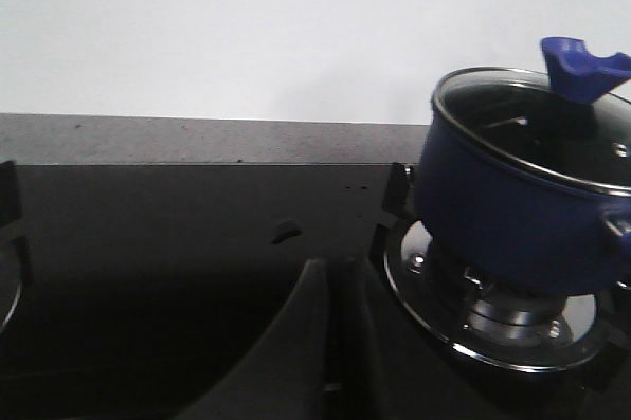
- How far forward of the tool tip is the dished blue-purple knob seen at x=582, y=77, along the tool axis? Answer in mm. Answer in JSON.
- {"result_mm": 209}
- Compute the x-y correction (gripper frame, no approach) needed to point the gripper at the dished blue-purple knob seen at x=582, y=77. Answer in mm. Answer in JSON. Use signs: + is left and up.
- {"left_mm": -148, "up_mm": 2}
